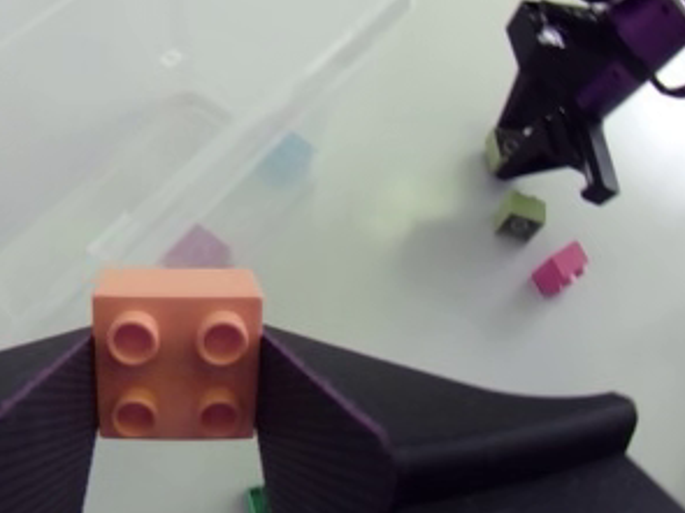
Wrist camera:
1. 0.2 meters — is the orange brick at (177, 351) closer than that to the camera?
Yes
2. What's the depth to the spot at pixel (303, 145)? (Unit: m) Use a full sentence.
Relative to the camera, the spot at pixel (303, 145) sits at a depth of 0.366 meters.
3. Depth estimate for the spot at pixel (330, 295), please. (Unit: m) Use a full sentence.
The camera sees the spot at pixel (330, 295) at a depth of 0.350 meters.
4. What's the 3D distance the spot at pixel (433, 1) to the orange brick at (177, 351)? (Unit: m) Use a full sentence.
The distance separating the spot at pixel (433, 1) and the orange brick at (177, 351) is roughly 0.526 meters.
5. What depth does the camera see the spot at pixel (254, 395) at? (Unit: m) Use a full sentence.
From the look of it, the spot at pixel (254, 395) is 0.100 meters from the camera.
